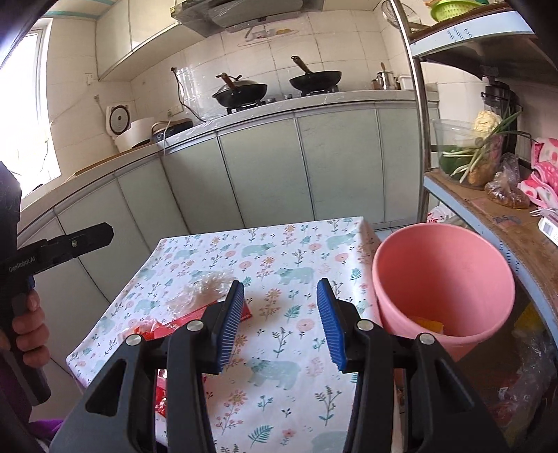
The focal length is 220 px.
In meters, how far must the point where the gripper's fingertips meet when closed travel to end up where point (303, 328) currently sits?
0.16

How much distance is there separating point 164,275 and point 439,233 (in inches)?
21.78

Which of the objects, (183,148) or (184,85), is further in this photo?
(184,85)

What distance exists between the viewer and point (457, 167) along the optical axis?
384mm

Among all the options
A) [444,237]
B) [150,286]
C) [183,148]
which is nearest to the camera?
[444,237]

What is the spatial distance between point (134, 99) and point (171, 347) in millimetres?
2206

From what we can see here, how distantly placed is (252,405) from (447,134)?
0.65m

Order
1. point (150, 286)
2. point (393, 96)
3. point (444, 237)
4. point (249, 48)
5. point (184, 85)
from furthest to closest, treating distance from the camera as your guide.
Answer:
point (184, 85), point (249, 48), point (393, 96), point (150, 286), point (444, 237)

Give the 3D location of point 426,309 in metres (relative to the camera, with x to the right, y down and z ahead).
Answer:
(0.301, 0.164, 0.345)

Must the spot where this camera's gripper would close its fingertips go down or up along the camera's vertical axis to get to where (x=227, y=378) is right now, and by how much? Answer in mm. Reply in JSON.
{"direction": "down", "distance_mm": 139}

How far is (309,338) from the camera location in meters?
0.24

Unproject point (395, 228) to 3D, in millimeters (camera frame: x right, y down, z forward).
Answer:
(690, -12, 1151)

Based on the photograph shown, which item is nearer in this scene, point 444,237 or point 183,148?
point 444,237

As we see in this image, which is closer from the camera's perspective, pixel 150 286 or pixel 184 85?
pixel 150 286

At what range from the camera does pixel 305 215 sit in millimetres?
1172

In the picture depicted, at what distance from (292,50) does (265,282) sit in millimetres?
1591

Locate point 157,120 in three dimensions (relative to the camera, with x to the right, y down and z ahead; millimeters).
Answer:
(-1059, -951, 1464)

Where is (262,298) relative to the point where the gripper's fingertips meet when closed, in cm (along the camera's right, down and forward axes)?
(-2.7, 6.9, 18.8)

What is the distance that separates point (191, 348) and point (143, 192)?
1104 millimetres

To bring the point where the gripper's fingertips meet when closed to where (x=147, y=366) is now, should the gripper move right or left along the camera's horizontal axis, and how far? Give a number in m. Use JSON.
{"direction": "left", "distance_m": 0.052}

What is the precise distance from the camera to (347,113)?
2.865ft

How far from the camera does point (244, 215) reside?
3.959 ft

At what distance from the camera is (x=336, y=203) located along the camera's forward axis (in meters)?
1.12

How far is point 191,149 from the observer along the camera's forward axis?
3.381 ft

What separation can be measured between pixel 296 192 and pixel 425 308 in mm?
870

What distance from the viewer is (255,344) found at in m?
0.25

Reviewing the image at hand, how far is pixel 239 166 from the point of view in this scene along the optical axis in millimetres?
1063
